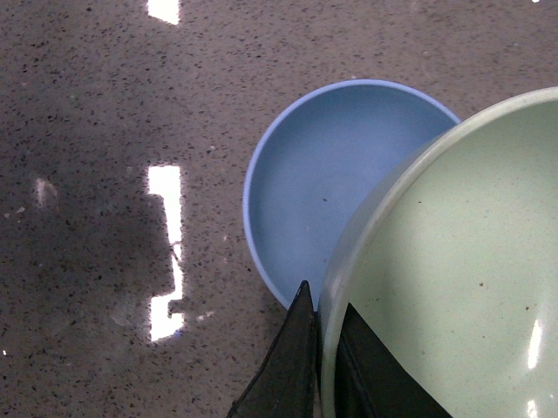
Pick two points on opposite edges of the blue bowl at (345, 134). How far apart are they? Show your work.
Real size ≈ 11.2 cm
Edges: (256, 264), (395, 83)
Size in pixels = √((395 − 256)² + (264 − 83)²) = 228 px
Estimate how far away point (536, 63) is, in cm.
25.8
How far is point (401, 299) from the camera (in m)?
0.12
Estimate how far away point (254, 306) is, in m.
0.20
